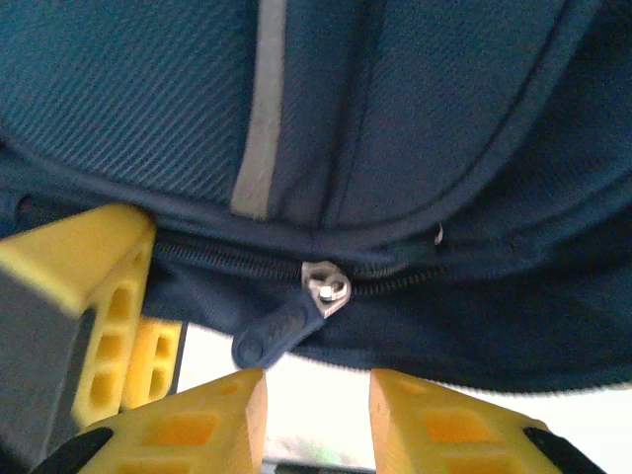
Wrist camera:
<question>Distance from the spot at (398, 340) to the metal slider seen at (325, 284), in m?</question>
<answer>The distance is about 0.025 m.</answer>
<question>Q: distance between the spot at (390, 214) and the spot at (12, 256), in m?</question>
<answer>About 0.096 m apart.</answer>
<question>Along the viewing direction, how far away is the metal slider seen at (325, 284), in m?</question>
<answer>Around 0.108 m.</answer>
<question>the depth at the spot at (391, 216), in m?</question>
<answer>Around 0.095 m.</answer>
<question>Measure how far the spot at (439, 260) and the spot at (391, 216) are from each other. Give it in m.</question>
<answer>Close to 0.018 m.</answer>
<question>Measure how far the spot at (169, 189) and the spot at (305, 195) are from each other. Give it in m.</question>
<answer>Looks like 0.034 m.</answer>
<question>How far is the spot at (12, 256) from where the picture was taken, in m?</question>
<answer>Around 0.098 m.</answer>
